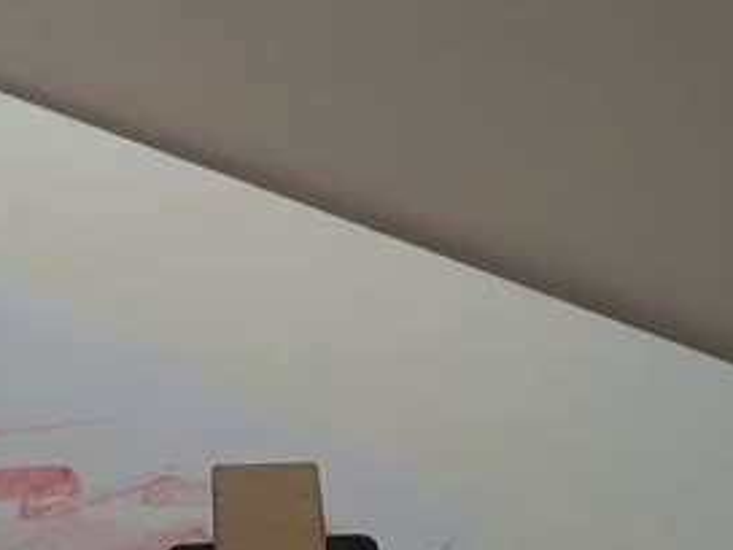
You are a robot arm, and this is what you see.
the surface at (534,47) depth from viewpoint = 39.4cm.
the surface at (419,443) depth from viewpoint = 33.5cm.
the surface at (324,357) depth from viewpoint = 36.4cm.
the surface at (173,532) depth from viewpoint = 29.2cm.
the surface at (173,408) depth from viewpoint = 33.5cm.
